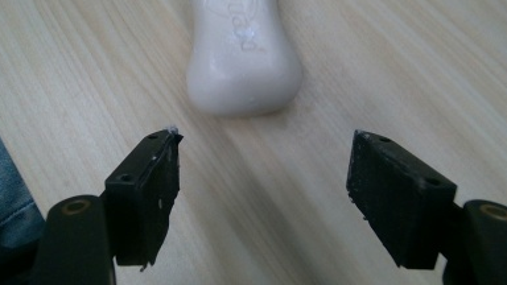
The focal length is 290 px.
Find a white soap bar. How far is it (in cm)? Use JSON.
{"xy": [244, 70], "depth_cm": 11.8}
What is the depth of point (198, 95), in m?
0.125
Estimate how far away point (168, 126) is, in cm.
14.5
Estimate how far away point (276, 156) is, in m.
0.142
